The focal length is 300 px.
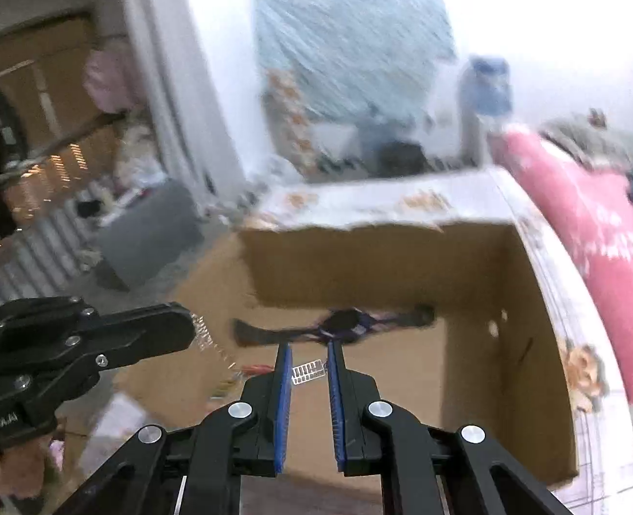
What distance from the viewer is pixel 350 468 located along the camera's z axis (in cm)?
6.3

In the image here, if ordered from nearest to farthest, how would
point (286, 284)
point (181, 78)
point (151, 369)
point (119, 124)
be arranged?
point (151, 369)
point (286, 284)
point (181, 78)
point (119, 124)

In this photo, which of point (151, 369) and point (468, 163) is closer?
point (151, 369)

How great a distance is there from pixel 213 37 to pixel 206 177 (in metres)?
0.941

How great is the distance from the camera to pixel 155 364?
0.214m

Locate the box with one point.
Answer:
(539,349)

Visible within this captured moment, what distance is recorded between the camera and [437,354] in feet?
0.859

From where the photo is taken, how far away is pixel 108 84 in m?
1.697

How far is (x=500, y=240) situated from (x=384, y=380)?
6.86 inches

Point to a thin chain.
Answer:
[209, 345]

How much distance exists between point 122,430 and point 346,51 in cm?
211.1

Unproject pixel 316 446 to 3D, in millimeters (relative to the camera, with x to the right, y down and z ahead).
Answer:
(0, 155, 214)

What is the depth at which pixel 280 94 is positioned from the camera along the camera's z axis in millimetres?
1737

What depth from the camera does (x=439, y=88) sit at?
159.5cm

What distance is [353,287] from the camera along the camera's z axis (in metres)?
0.333

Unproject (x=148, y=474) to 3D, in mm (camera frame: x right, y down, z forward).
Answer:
(-39, 49, 48)

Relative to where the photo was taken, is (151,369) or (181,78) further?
(181,78)

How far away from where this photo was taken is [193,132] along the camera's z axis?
162.4 centimetres

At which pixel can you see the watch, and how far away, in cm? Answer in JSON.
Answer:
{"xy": [345, 325], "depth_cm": 31.9}

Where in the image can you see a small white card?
(308, 372)

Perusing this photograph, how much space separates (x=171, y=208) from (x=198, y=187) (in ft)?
1.267
